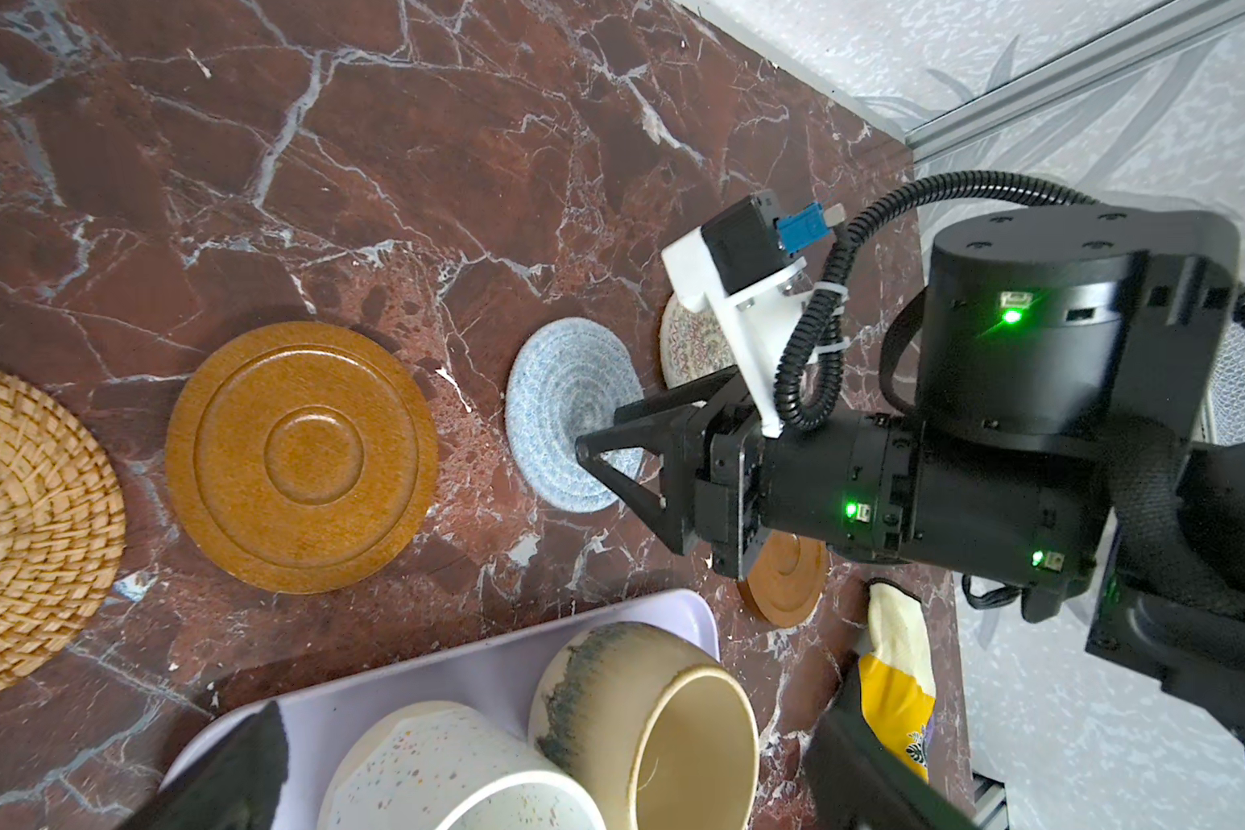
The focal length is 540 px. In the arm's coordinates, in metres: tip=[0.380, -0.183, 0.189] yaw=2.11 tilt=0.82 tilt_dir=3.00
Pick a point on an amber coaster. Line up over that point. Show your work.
Amber coaster: pixel (304, 429)
Spot straight below the gripper: (312, 608)
Offset right in the picture ≈ -0.009 m
Offset up in the picture ≈ 0.073 m
Picture right, in the arm's axes = (cos(yaw), sin(yaw)) = (cos(2.11), sin(2.11)) = (-0.513, 0.858)
Picture up, in the arm's axes = (-sin(yaw), cos(yaw)) = (-0.858, -0.513)
Move = offset right × picture right + offset up × picture up = -0.009 × (-0.513, 0.858) + 0.073 × (-0.858, -0.513) = (-0.058, -0.045) m
Goal = tip + move = (0.380, -0.183) + (-0.058, -0.045) = (0.322, -0.228) m
Distance to move = √((-0.058)² + (-0.045)²) = 0.073 m
Lined up already (within 0.02 m)? 0.073 ≥ 0.02, so no
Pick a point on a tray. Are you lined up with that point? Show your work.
Tray: pixel (486, 674)
Spot straight below the gripper: (312, 608)
Offset right in the picture ≈ 0.085 m
Offset up in the picture ≈ -0.038 m
Picture right, in the arm's axes = (cos(yaw), sin(yaw)) = (cos(2.11), sin(2.11)) = (-0.513, 0.858)
Picture up, in the arm's axes = (-sin(yaw), cos(yaw)) = (-0.858, -0.513)
Move = offset right × picture right + offset up × picture up = 0.085 × (-0.513, 0.858) + (-0.038) × (-0.858, -0.513) = (-0.011, 0.092) m
Goal = tip + move = (0.380, -0.183) + (-0.011, 0.092) = (0.369, -0.091) m
Distance to move = √((-0.011)² + 0.092²) = 0.093 m
Lined up (within 0.02 m)? 0.093 ≥ 0.02, so no
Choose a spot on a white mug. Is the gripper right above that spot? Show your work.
White mug: pixel (481, 795)
Spot straight below the gripper: (312, 608)
Offset right in the picture ≈ 0.032 m
Offset up in the picture ≈ -0.045 m
Picture right, in the arm's axes = (cos(yaw), sin(yaw)) = (cos(2.11), sin(2.11)) = (-0.513, 0.858)
Picture up, in the arm's axes = (-sin(yaw), cos(yaw)) = (-0.858, -0.513)
Move = offset right × picture right + offset up × picture up = 0.032 × (-0.513, 0.858) + (-0.045) × (-0.858, -0.513) = (0.022, 0.051) m
Goal = tip + move = (0.380, -0.183) + (0.022, 0.051) = (0.402, -0.132) m
Distance to move = √(0.022² + 0.051²) = 0.056 m
Lined up (within 0.02 m)? 0.056 ≥ 0.02, so no
